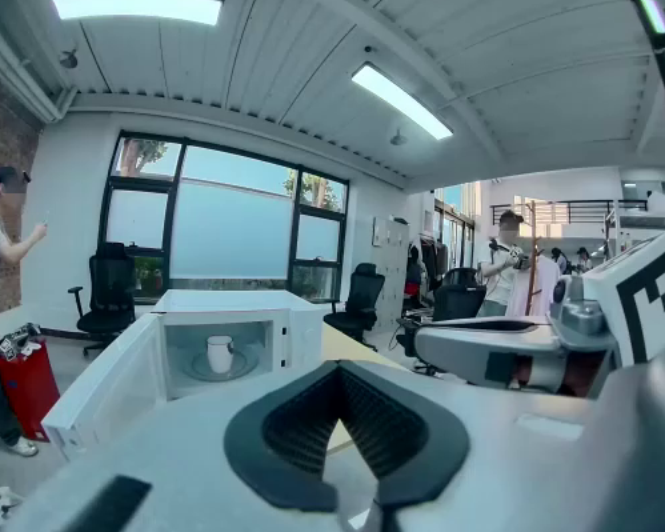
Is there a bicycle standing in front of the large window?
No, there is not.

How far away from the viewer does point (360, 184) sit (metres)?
3.18 m.

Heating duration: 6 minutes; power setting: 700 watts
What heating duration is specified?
The specified heating duration is 6 minutes.

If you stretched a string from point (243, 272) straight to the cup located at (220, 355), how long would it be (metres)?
2.28 m.

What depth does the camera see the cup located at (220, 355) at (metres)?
0.49 m.

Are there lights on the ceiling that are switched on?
Yes, there are.

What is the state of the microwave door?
Wide open

